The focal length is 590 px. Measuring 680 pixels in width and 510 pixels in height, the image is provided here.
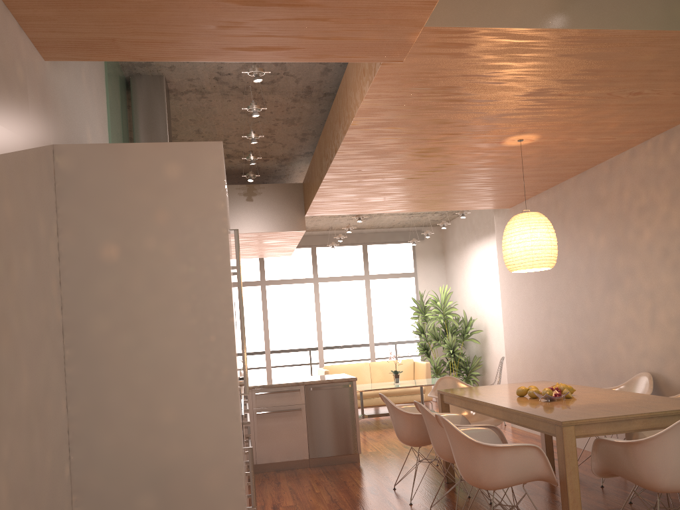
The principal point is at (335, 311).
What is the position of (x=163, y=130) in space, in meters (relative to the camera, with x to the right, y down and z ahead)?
(-1.29, -1.35, 4.37)

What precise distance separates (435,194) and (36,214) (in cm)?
471

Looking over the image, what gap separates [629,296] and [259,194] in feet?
13.4

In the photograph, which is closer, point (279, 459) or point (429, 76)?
point (429, 76)

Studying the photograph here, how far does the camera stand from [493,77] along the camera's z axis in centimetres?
340

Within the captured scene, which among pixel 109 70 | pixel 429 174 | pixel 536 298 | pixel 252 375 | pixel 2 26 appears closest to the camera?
pixel 2 26

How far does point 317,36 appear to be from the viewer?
2.44 metres

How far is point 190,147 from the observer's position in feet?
8.60

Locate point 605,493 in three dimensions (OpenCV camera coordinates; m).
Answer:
(2.09, 1.40, 4.54)

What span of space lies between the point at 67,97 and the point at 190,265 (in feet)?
3.50

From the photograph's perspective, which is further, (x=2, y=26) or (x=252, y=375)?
(x=252, y=375)

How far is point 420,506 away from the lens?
4529 mm

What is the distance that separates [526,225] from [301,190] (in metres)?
3.24

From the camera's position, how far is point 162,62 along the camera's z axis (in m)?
4.19

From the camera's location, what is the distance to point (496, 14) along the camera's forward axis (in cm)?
283

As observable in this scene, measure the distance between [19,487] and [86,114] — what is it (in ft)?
6.84

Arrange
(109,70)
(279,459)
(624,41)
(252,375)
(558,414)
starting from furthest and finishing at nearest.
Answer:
(252,375) > (279,459) > (109,70) > (558,414) > (624,41)

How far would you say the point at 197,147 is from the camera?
2626 mm

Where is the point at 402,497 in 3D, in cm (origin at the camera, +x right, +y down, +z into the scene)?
(54, 152, 480)

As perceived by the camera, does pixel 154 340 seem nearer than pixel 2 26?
No

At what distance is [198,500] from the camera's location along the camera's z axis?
101 inches

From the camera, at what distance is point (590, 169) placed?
18.5ft

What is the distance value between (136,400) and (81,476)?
387 millimetres
